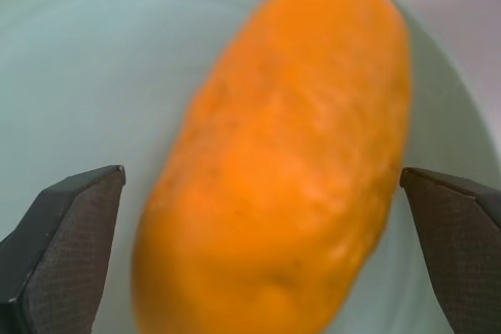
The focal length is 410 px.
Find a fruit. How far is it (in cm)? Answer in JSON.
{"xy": [263, 219], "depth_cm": 7.2}
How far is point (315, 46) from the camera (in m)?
0.083
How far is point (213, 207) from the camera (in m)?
0.074
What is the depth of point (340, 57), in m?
0.083
